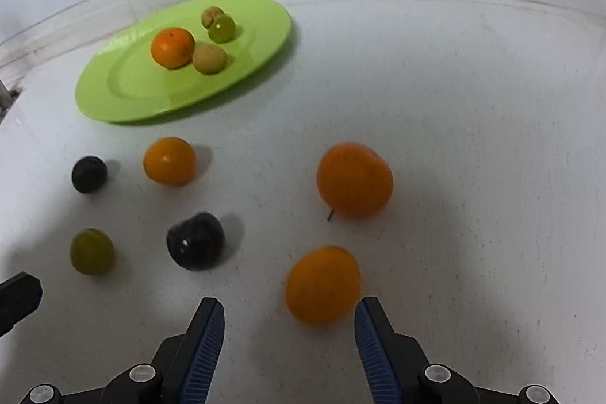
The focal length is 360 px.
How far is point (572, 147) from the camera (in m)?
0.201
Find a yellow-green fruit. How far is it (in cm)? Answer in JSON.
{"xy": [90, 250], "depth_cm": 18.0}
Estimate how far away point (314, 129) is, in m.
0.237
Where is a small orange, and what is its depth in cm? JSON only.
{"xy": [170, 159], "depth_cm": 20.6}
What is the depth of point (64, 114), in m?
0.307
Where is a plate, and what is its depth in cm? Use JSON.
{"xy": [122, 86], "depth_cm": 30.1}
